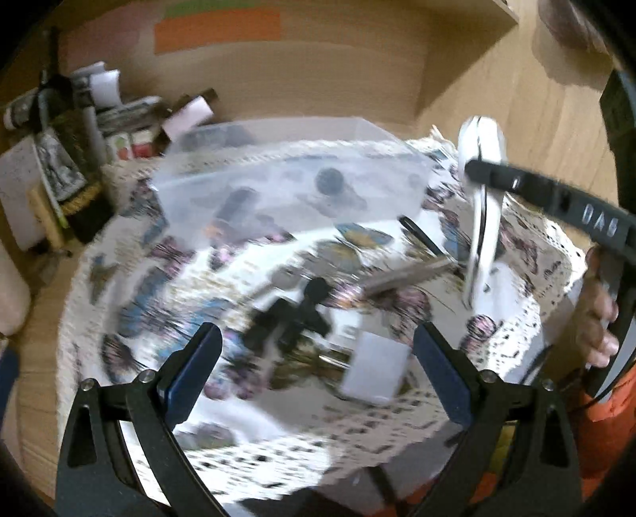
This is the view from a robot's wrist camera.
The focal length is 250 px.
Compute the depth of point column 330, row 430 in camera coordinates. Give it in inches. Looks like 4.4 in.
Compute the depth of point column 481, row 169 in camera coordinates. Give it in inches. Looks like 4.7 in.
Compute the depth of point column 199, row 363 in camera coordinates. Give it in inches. Looks like 3.2 in.
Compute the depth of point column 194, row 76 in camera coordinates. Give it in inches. Looks like 10.8 in.
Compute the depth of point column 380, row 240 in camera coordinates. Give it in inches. Looks like 9.2 in.
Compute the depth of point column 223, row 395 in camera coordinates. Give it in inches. Looks like 4.8 in.
